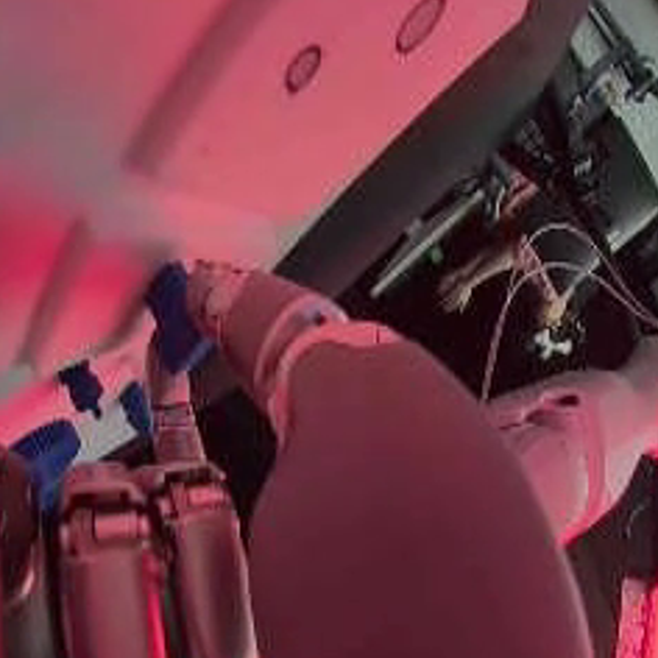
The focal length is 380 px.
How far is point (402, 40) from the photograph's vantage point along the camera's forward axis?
0.12m

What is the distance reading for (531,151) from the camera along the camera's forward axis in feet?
1.85

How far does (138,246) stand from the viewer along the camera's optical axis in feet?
0.35

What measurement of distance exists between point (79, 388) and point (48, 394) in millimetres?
16

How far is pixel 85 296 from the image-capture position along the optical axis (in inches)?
3.98

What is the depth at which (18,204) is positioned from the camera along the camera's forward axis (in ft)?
0.20

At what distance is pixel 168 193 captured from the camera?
0.10m

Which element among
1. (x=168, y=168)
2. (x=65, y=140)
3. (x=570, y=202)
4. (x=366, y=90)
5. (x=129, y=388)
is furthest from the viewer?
(x=570, y=202)

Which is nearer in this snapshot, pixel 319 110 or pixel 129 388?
pixel 319 110

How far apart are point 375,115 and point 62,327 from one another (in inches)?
5.52

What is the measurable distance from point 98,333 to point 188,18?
9.3cm

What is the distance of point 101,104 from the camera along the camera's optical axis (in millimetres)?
65

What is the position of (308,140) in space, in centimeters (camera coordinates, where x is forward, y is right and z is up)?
(13.6, -0.6, 5.6)

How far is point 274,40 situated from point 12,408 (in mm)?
134

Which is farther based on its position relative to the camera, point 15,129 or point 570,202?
point 570,202

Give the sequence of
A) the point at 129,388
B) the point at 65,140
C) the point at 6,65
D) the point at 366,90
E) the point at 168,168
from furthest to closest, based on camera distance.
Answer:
the point at 129,388 → the point at 366,90 → the point at 168,168 → the point at 65,140 → the point at 6,65

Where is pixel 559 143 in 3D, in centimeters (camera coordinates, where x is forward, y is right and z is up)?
(50.5, 34.4, 23.2)

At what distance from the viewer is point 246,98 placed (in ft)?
0.30

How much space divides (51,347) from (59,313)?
14 millimetres

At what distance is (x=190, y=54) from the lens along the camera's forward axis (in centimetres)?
7.6

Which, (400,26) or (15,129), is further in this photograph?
(400,26)

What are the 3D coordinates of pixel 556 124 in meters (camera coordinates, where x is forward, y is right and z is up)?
(0.493, 0.334, 0.250)

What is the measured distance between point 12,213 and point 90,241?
26mm
